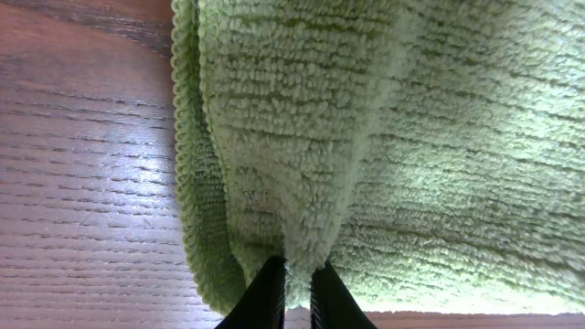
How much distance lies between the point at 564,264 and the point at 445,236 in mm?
45

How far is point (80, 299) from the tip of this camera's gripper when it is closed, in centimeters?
6.9

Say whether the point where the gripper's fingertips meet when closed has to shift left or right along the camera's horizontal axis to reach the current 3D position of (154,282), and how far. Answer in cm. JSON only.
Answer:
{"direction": "left", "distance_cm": 4.5}

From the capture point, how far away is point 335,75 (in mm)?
70

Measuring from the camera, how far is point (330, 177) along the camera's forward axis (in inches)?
3.09

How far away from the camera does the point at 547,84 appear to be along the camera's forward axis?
7.8cm

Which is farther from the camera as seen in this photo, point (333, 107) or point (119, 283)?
point (119, 283)

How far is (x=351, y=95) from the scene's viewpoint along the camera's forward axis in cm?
7.2

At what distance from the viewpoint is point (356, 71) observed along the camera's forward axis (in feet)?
0.231

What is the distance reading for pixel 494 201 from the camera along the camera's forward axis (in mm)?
93

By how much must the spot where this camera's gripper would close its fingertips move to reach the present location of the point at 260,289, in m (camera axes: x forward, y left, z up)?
(-0.026, 0.007, 0.004)

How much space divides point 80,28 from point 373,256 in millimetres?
98

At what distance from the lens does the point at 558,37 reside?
0.075 m

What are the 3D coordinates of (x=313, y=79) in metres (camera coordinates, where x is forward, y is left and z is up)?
(0.070, -0.005, 0.020)

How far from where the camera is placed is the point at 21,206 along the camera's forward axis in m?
0.080

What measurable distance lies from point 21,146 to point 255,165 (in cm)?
5.9

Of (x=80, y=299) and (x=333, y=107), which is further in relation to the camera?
(x=80, y=299)

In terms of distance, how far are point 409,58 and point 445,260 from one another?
0.212 feet

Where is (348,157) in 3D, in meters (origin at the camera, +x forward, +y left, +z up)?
(0.079, -0.014, 0.002)

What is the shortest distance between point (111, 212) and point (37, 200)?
19 mm

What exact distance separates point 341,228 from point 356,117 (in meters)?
0.034

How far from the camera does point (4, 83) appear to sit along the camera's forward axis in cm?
6.8

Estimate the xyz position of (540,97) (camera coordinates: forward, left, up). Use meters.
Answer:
(0.080, -0.067, 0.018)
